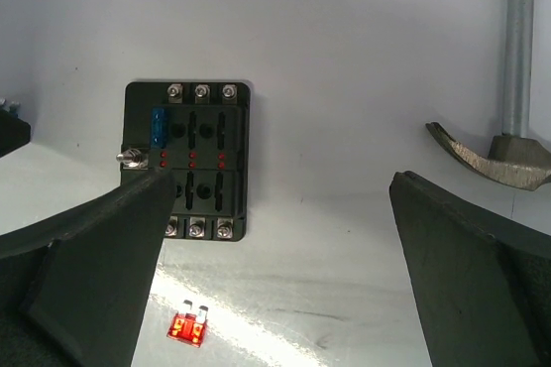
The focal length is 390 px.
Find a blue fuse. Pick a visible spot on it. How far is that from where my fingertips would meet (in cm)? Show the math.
Where the fingertips would meet: pixel (275, 178), depth ≈ 14.9 cm
Blue fuse: pixel (159, 114), depth ≈ 19.2 cm
Forward = object depth - fingertip depth = 19.2 - 14.9 = 4.3 cm
Right of the fingertips ≈ -5.9 cm
Down from the fingertips ≈ -2.6 cm
Total distance = sqrt(forward^2 + right^2 + down^2) = sqrt(4.3^2 + (-5.9)^2 + (-2.6)^2) = 7.7 cm
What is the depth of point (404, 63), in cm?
21.0
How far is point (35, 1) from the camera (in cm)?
23.2
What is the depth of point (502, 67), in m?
0.20
